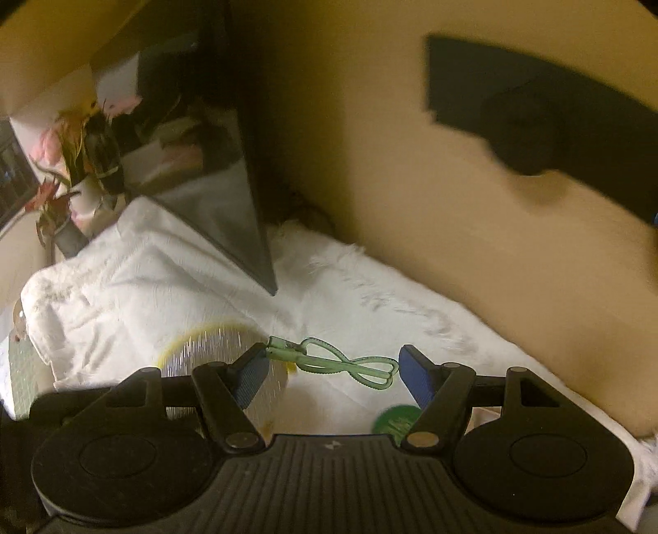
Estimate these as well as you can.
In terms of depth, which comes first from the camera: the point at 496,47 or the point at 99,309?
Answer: the point at 496,47
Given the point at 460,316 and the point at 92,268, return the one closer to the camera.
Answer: the point at 460,316
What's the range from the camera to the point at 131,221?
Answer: 0.620 m
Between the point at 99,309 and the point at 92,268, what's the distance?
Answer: 0.167 m
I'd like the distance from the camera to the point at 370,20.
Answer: 0.199 m
